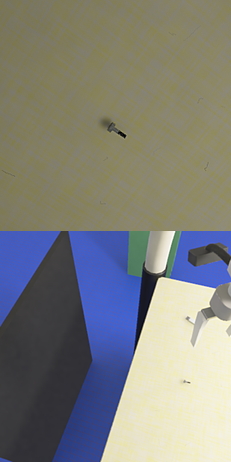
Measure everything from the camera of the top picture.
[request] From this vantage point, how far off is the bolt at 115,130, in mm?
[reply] 356 millimetres
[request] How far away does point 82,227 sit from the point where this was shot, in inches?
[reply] 15.6 inches
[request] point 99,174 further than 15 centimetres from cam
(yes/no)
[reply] yes
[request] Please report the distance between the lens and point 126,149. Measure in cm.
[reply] 36.9 centimetres
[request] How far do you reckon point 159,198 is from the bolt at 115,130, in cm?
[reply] 9.0 centimetres
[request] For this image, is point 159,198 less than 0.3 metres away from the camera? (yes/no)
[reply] no
